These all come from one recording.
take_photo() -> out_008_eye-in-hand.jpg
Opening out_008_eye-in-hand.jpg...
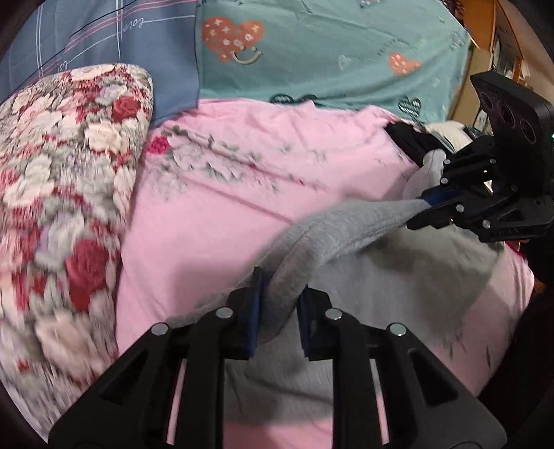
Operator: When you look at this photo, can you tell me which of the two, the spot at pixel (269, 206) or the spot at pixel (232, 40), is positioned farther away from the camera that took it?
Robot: The spot at pixel (232, 40), it's more distant.
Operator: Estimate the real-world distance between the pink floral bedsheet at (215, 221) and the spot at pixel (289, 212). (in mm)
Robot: That's roughly 105 millimeters.
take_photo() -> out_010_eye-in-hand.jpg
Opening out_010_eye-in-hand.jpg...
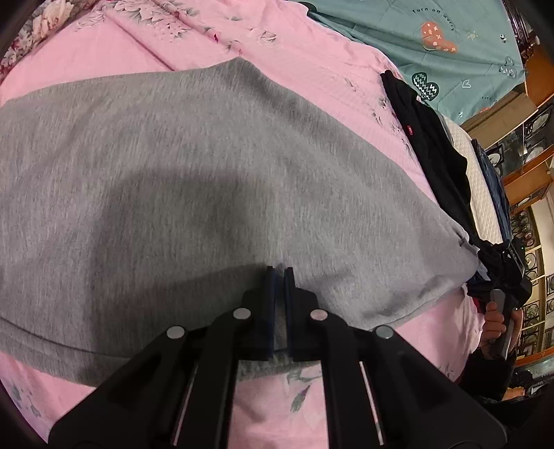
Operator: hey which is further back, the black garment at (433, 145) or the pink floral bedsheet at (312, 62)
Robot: The black garment sits farther back.
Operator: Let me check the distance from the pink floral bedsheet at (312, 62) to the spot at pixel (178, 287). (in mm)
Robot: It's about 345 millimeters.
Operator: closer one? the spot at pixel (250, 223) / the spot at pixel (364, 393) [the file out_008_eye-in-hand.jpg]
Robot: That's the spot at pixel (364, 393).
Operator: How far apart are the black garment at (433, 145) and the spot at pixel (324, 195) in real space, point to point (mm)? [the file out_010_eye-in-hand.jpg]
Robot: About 440 millimeters.
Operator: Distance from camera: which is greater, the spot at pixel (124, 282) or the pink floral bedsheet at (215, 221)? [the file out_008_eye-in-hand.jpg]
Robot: the pink floral bedsheet at (215, 221)
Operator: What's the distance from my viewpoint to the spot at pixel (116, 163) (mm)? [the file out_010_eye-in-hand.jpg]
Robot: Estimated at 89 millimeters.
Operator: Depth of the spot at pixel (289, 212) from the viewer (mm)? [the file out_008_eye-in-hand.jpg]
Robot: 306 millimeters, roughly.
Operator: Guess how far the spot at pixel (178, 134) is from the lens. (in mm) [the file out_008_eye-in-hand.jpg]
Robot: Around 376 millimeters.
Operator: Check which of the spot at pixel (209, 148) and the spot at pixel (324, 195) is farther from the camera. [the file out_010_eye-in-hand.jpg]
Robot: The spot at pixel (324, 195) is further.
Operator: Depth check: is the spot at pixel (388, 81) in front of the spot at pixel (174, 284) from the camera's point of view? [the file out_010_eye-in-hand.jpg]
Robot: no
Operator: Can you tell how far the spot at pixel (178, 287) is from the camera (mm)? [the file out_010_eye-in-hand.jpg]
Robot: I'd estimate 91 millimeters.
